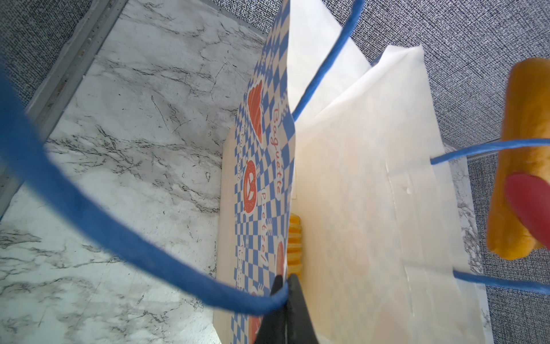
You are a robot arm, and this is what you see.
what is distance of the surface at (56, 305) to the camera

224 mm.

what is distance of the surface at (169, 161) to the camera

306 mm.

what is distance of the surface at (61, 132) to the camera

258 mm.

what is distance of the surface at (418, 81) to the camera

142 mm.

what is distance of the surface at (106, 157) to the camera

273 mm.

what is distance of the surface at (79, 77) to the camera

281 mm.

